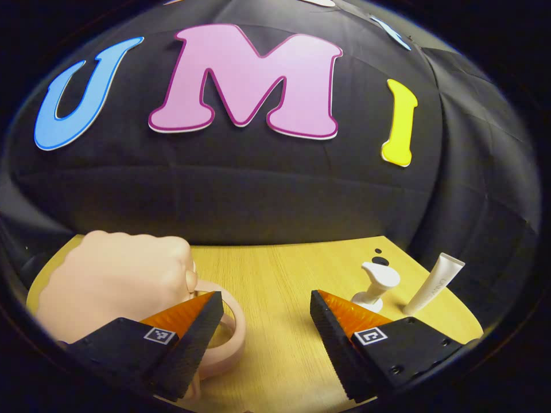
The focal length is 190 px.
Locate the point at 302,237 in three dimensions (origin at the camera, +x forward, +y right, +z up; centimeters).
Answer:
(49.3, 7.4, -9.7)

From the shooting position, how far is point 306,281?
0.355 m

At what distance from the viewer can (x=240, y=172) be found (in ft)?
1.204

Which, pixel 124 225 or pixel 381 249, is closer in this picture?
pixel 124 225

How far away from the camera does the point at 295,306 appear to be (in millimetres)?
288

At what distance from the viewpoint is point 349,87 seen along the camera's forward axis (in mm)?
333

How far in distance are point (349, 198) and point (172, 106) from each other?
49.6cm

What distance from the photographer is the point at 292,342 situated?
8.14 inches

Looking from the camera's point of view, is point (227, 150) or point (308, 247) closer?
point (227, 150)

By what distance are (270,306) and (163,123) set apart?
42.4 cm

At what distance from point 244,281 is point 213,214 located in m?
0.177

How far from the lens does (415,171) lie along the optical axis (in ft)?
1.779

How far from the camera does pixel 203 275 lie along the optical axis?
0.331 metres

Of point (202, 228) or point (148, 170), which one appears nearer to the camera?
point (148, 170)

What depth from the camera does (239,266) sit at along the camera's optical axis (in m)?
0.377

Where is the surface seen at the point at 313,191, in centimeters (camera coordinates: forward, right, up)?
(44.1, 9.4, 4.2)

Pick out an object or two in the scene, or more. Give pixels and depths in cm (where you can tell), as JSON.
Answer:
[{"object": "white tube", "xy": [434, 284]}, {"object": "pink suitcase", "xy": [113, 281]}, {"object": "wooden table", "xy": [279, 270], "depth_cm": 38.1}, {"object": "loop handle", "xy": [236, 327]}, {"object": "white pump bottle", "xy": [377, 284], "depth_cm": 16.3}]

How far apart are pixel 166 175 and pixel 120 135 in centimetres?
14.8
